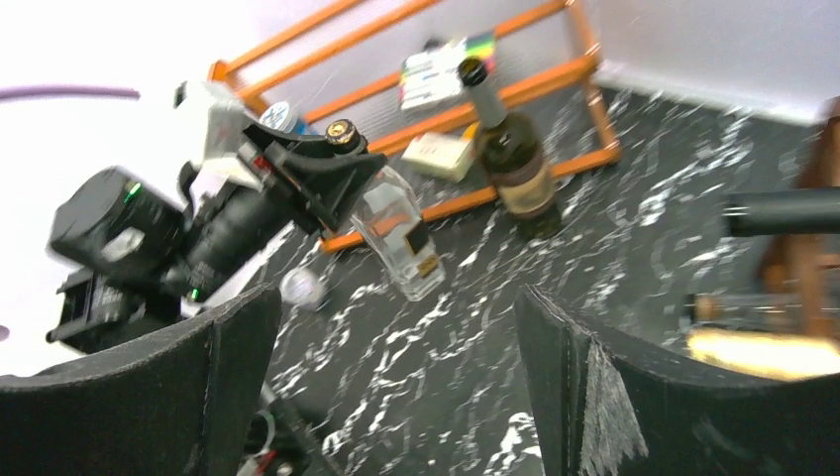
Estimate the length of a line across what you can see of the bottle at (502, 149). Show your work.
Actual size ≈ 6.9 cm
Edges: (479, 162), (536, 132)
Apparent size = √((536 - 479)² + (162 - 132)²) = 64 px
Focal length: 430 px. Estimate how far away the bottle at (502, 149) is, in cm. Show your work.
Depth = focal length × actual size / apparent size = 430 × 6.9 / 64 = 46.4 cm
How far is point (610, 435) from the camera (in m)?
0.080
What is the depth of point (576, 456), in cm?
9.6
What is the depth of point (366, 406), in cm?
61.0
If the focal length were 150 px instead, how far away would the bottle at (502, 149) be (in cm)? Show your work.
Depth = focal length × actual size / apparent size = 150 × 6.9 / 64 = 16.2 cm
